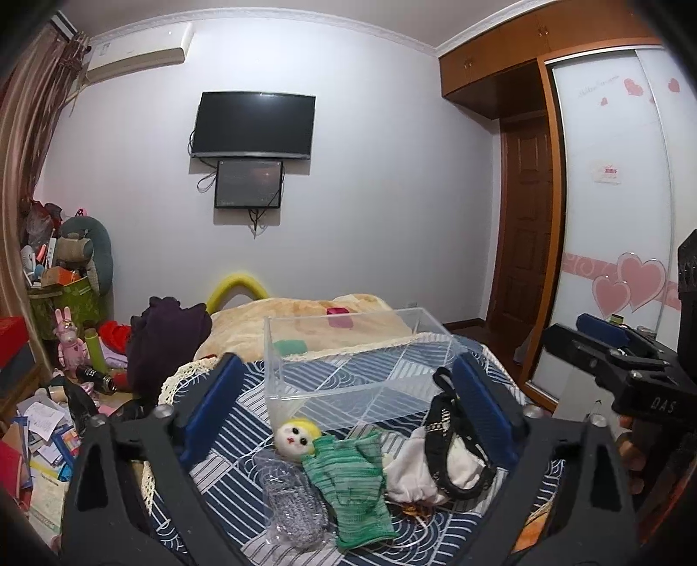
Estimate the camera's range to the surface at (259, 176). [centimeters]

141.2 centimeters

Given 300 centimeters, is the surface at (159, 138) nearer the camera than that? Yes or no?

Yes

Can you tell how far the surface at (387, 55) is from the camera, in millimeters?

1526 millimeters

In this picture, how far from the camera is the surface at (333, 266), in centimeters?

178.3 centimeters

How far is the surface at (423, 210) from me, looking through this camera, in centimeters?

193.2 centimeters

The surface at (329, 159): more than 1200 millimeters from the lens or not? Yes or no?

Yes

